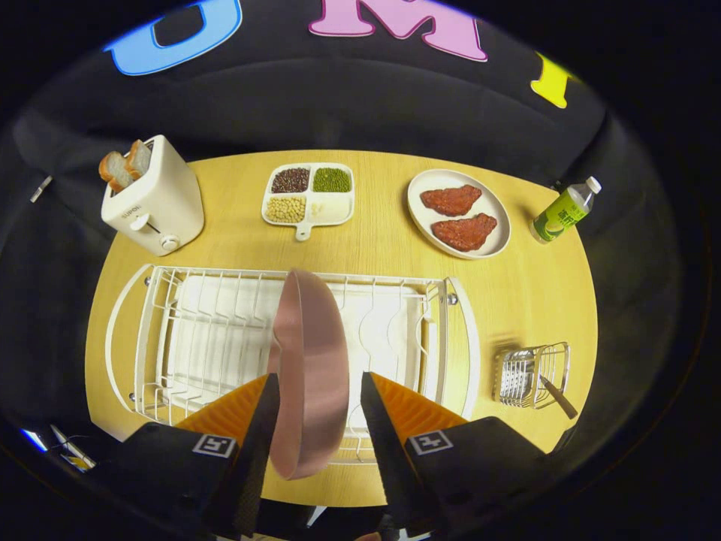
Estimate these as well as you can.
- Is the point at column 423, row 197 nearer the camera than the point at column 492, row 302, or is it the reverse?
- the point at column 492, row 302
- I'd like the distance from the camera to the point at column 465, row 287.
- 35.9 centimetres
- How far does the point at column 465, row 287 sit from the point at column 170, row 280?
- 46.7 centimetres
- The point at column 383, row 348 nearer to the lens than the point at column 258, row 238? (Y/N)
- Y
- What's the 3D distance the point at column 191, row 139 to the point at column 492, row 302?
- 73.8 centimetres
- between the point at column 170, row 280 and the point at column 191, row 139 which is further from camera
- the point at column 191, row 139
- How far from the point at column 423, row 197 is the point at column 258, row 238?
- 29.4 centimetres
